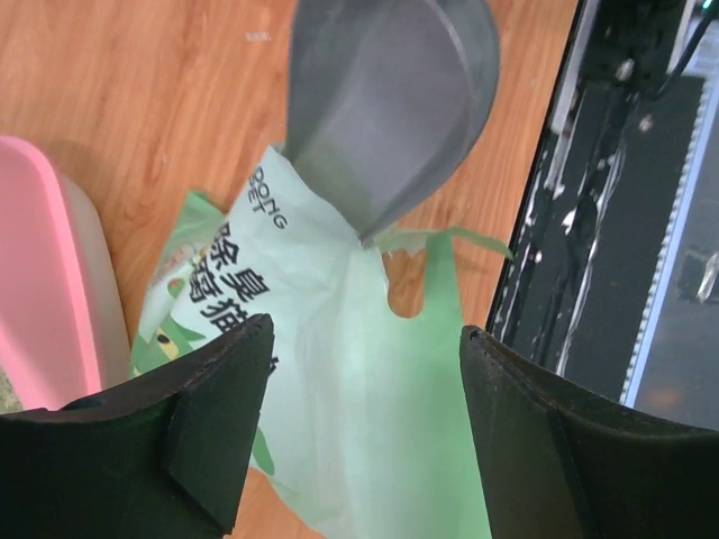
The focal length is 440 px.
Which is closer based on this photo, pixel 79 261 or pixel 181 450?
pixel 181 450

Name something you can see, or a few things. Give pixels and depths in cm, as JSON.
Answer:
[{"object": "litter bag", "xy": [338, 337], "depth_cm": 22.5}]

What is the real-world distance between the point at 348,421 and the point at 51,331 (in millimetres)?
267

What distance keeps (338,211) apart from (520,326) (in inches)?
9.28

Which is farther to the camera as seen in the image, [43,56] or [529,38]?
[43,56]

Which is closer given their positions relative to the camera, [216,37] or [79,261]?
[79,261]

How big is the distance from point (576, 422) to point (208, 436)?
7.1 cm

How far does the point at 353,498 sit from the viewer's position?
197 millimetres

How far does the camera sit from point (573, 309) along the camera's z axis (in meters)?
0.38

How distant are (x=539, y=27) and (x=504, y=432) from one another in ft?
1.40

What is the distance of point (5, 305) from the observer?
1.008ft

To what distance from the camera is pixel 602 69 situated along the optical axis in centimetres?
39.0

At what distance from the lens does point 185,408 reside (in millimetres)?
80

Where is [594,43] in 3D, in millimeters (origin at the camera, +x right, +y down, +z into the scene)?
(207, -209, 394)

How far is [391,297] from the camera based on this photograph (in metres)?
0.40

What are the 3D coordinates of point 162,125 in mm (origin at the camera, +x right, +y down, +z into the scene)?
(-211, -154, 450)

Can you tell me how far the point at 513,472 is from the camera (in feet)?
0.30

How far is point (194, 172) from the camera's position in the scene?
0.44m
